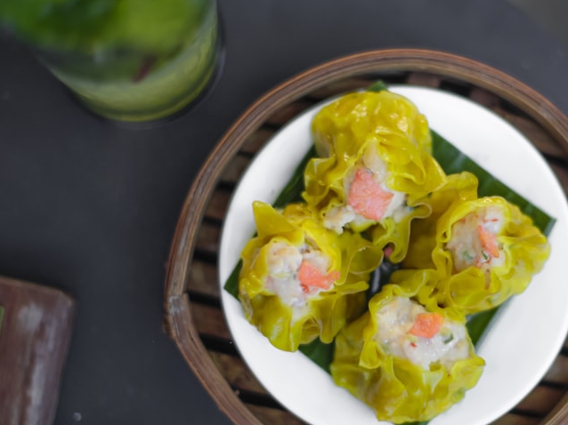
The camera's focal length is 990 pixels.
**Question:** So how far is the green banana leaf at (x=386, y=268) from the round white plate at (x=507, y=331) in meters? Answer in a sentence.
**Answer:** In the real scene, the green banana leaf at (x=386, y=268) and the round white plate at (x=507, y=331) are separated by 0.049 m, point to point.

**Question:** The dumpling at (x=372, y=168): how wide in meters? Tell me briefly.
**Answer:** The breadth of the dumpling at (x=372, y=168) is about 0.046 m.

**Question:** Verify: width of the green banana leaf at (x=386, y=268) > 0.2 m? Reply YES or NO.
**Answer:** NO

